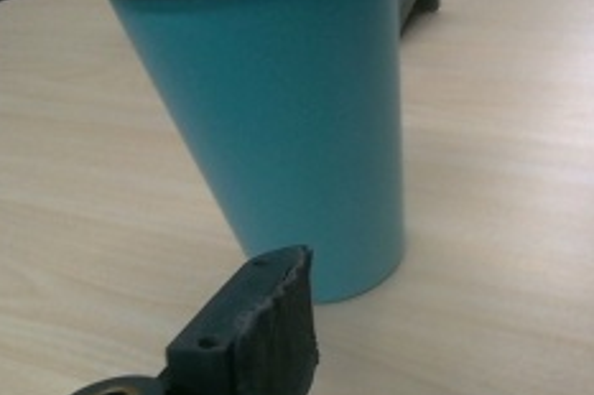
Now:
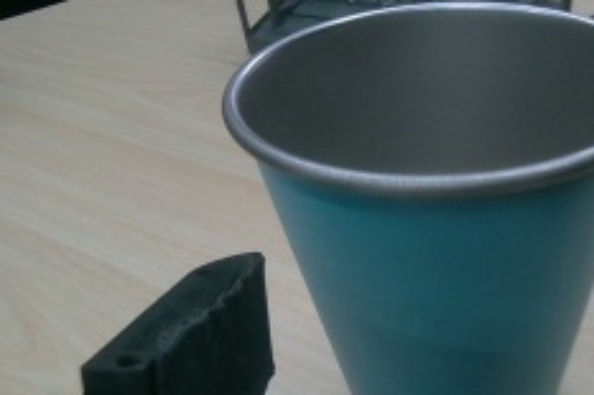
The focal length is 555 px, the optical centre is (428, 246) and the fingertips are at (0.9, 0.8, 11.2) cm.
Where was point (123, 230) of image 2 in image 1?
[40, 180]
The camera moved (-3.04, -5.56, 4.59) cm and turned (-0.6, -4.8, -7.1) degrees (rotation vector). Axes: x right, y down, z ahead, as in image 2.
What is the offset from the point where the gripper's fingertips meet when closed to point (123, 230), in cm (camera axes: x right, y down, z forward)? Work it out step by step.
In image 1: (40, 180)
Lens distortion: small
With the camera's turn undone = (40, 180) rotated by (0.6, 4.8, 7.1) degrees = (116, 135)
Parallax in y = 135 - 230 = -95 px
Pixels from centre = 135 - 246 = -111 px
Depth = (focal length * move down - pixels from centre * move ahead) / parallax = (555 * (-5.56) - (-111) * 4.59) / (-95) = (-3085.8 - (-509.49)) / (-95) = -2576.31 / (-95) = 27.1 cm
Right of the camera ~ -15.0 cm
Down from the camera ~ -0.8 cm
Offset = (right, down, depth) - fingertips = (-15.0, -0.8, 27.1) - (0.9, 0.8, 11.2) = (-15.9, -1.6, 15.9) cm
Is that point where the fingertips would close? no
